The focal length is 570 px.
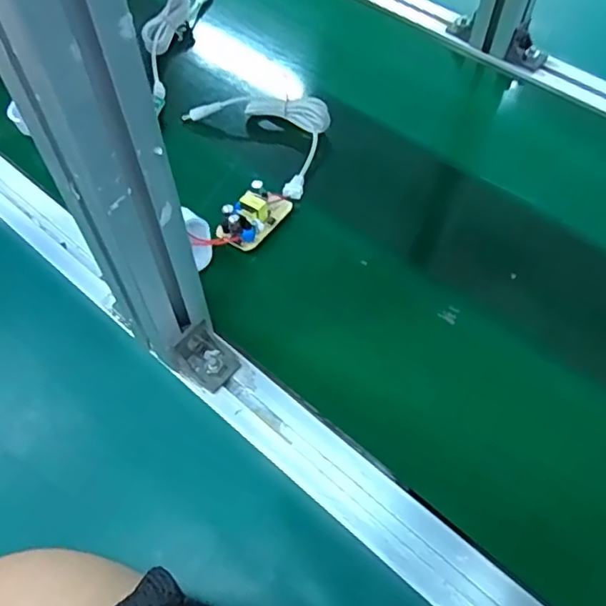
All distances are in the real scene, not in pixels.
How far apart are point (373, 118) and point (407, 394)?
1.111ft

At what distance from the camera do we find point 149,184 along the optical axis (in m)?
0.264

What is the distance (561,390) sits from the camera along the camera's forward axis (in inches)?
19.41

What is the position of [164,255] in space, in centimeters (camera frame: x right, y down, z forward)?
(-7.5, -2.6, 30.8)

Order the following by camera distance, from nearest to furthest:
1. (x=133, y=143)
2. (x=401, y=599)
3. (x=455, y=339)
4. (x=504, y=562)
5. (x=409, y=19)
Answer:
(x=133, y=143), (x=401, y=599), (x=504, y=562), (x=455, y=339), (x=409, y=19)

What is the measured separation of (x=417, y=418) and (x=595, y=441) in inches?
5.72

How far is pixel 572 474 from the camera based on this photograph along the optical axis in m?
0.470

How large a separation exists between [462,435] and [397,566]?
208 millimetres

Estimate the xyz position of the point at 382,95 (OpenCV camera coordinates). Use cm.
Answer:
(9.2, -23.9, 66.0)

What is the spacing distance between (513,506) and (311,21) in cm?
54.6

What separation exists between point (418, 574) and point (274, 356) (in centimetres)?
21.9

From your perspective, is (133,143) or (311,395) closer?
(133,143)

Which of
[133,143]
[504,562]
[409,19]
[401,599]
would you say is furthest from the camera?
[409,19]

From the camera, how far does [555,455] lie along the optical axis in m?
0.481

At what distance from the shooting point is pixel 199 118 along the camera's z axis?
53.1cm

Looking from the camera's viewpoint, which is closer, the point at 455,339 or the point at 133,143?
the point at 133,143

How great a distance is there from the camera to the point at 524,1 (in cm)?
53.3

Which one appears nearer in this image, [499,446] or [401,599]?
[401,599]

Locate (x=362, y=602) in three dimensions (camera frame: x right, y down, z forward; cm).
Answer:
(3.4, 17.2, 32.8)

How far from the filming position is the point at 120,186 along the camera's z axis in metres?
0.250

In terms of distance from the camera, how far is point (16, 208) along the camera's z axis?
470mm

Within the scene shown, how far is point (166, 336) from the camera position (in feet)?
1.178

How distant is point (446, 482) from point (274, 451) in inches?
8.33
